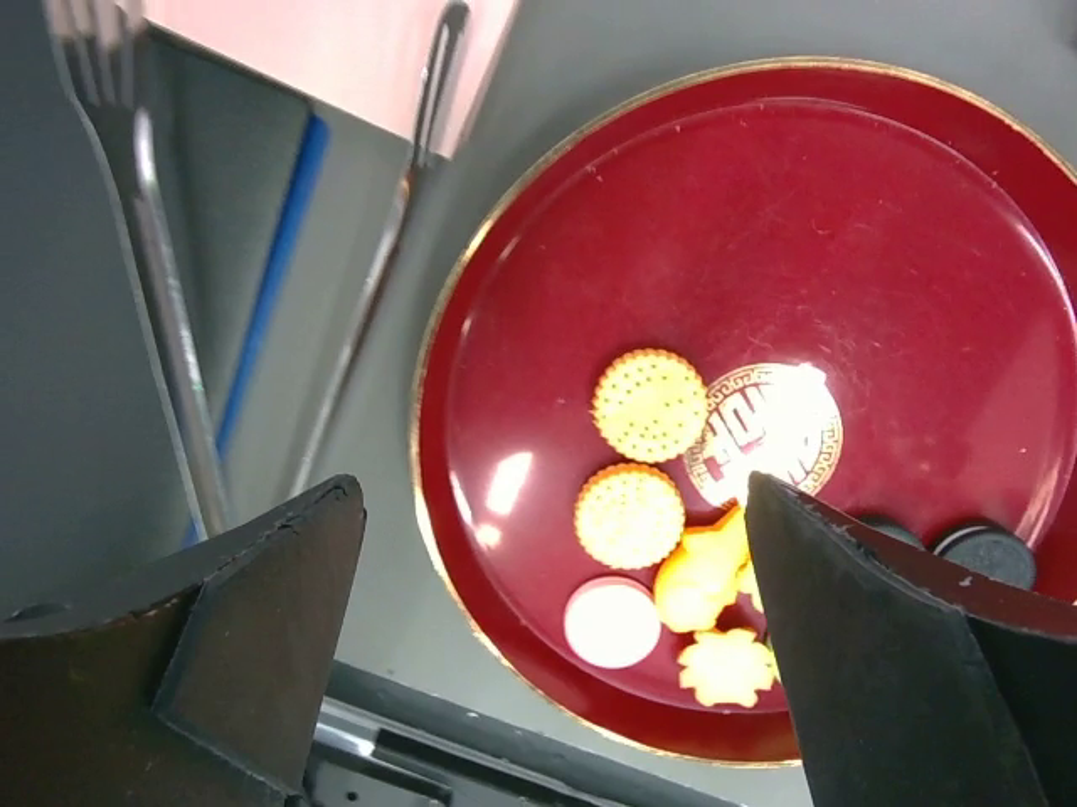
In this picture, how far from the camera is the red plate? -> 27.0 cm
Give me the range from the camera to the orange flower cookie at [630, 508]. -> 28.7 cm
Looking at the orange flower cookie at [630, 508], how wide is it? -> 4.8 cm
